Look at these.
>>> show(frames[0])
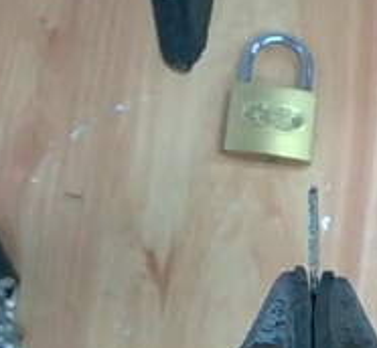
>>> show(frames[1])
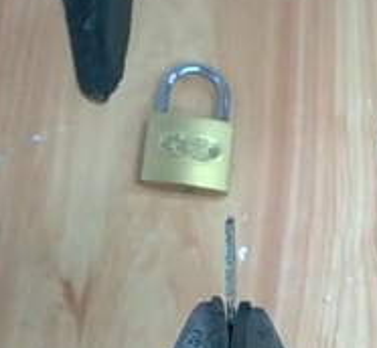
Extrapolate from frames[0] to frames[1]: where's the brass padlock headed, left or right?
left
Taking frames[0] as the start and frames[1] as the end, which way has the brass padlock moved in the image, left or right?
left
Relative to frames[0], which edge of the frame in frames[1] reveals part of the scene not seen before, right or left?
right
